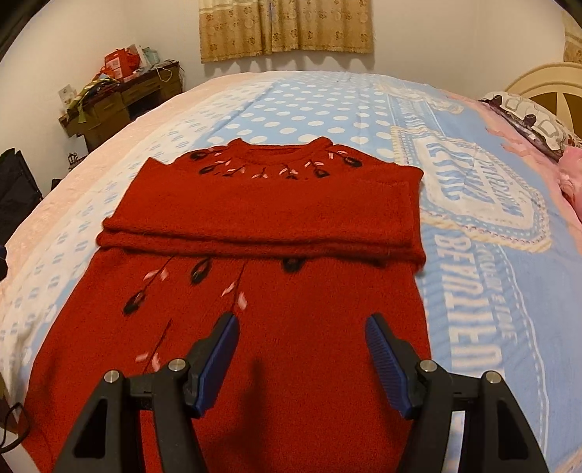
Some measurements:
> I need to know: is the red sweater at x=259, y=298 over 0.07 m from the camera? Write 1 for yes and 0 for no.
1
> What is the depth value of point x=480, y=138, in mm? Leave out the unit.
423
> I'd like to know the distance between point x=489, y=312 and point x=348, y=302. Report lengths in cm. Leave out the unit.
12.7
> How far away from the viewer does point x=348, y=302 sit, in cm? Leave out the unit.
16.2
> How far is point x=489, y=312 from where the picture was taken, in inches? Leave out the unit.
5.6
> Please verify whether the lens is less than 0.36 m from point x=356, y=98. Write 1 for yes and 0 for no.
0
